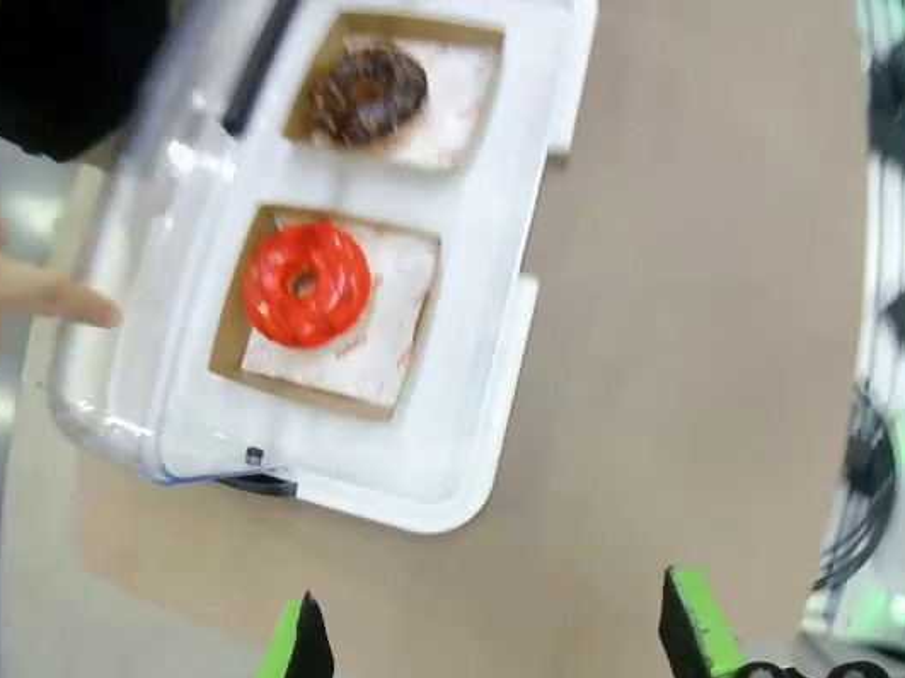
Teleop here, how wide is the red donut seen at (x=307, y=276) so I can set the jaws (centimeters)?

8.9 cm

